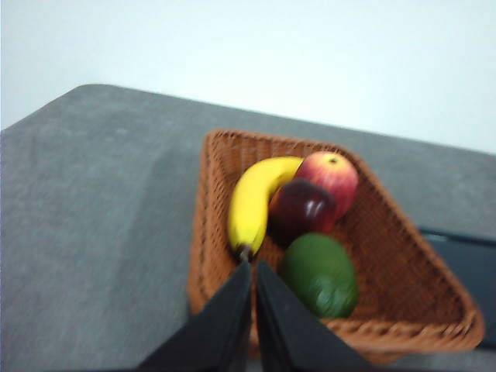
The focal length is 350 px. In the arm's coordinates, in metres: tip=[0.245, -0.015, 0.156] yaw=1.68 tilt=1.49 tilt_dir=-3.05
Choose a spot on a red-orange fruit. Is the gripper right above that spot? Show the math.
Red-orange fruit: pixel (332, 175)
Spot straight below the gripper: below the image
Gap right in the image ≈ 0.089 m
Gap up in the image ≈ 0.226 m
Image right, in the arm's axes = (cos(yaw), sin(yaw)) = (cos(1.68), sin(1.68)) = (-0.109, 0.994)
Image up, in the arm's axes = (-sin(yaw), cos(yaw)) = (-0.994, -0.109)
Move = gap right × image right + gap up × image up = 0.089 × (-0.109, 0.994) + 0.226 × (-0.994, -0.109) = (-0.234, 0.064) m
Target = tip + move = (0.245, -0.015) + (-0.234, 0.064) = (0.011, 0.049) m
Distance to move = √((-0.234)² + 0.064²) = 0.243 m
Lined up (within 0.02 m)? 0.243 ≥ 0.02, so no
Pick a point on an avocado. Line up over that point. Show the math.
Avocado: pixel (319, 274)
Spot straight below the gripper: below the image
Gap right in the image ≈ 0.058 m
Gap up in the image ≈ 0.095 m
Image right, in the arm's axes = (cos(yaw), sin(yaw)) = (cos(1.68), sin(1.68)) = (-0.109, 0.994)
Image up, in the arm's axes = (-sin(yaw), cos(yaw)) = (-0.994, -0.109)
Move = gap right × image right + gap up × image up = 0.058 × (-0.109, 0.994) + 0.095 × (-0.994, -0.109) = (-0.101, 0.047) m
Target = tip + move = (0.245, -0.015) + (-0.101, 0.047) = (0.144, 0.032) m
Distance to move = √((-0.101)² + 0.047²) = 0.111 m
Already lined up (within 0.02 m)? 0.111 ≥ 0.02, so no
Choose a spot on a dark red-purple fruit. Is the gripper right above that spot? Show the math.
Dark red-purple fruit: pixel (302, 210)
Spot straight below the gripper: below the image
Gap right in the image ≈ 0.054 m
Gap up in the image ≈ 0.173 m
Image right, in the arm's axes = (cos(yaw), sin(yaw)) = (cos(1.68), sin(1.68)) = (-0.109, 0.994)
Image up, in the arm's axes = (-sin(yaw), cos(yaw)) = (-0.994, -0.109)
Move = gap right × image right + gap up × image up = 0.054 × (-0.109, 0.994) + 0.173 × (-0.994, -0.109) = (-0.178, 0.035) m
Target = tip + move = (0.245, -0.015) + (-0.178, 0.035) = (0.067, 0.020) m
Distance to move = √((-0.178)² + 0.035²) = 0.181 m
Lined up (within 0.02 m)? 0.181 ≥ 0.02, so no
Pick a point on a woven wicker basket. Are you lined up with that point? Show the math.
Woven wicker basket: pixel (403, 294)
Spot straight below the gripper: below the image
Gap right in the image ≈ 0.138 m
Gap up in the image ≈ 0.120 m
Image right, in the arm's axes = (cos(yaw), sin(yaw)) = (cos(1.68), sin(1.68)) = (-0.109, 0.994)
Image up, in the arm's axes = (-sin(yaw), cos(yaw)) = (-0.994, -0.109)
Move = gap right × image right + gap up × image up = 0.138 × (-0.109, 0.994) + 0.120 × (-0.994, -0.109) = (-0.134, 0.124) m
Target = tip + move = (0.245, -0.015) + (-0.134, 0.124) = (0.111, 0.109) m
Distance to move = √((-0.134)² + 0.124²) = 0.183 m
Lined up (within 0.02 m)? 0.183 ≥ 0.02, so no
